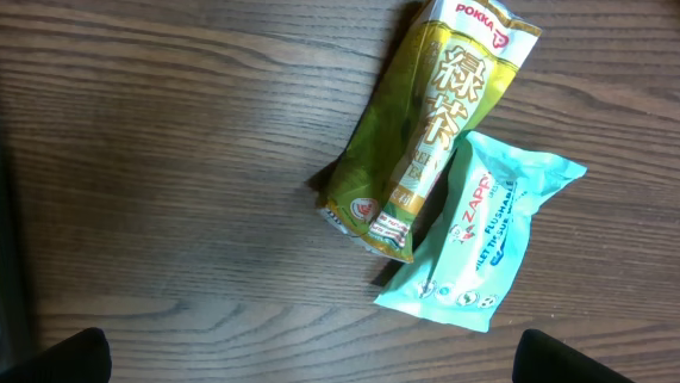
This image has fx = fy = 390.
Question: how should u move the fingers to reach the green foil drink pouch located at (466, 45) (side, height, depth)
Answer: 2.9 inches to the right, then 2.5 inches up, then 4.6 inches forward

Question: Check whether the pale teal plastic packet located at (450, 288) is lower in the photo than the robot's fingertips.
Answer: no

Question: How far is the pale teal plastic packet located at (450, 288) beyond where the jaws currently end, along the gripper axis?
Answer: roughly 4.6 inches

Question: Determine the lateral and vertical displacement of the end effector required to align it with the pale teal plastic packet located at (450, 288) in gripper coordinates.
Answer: 3.5 inches to the right, then 2.7 inches down

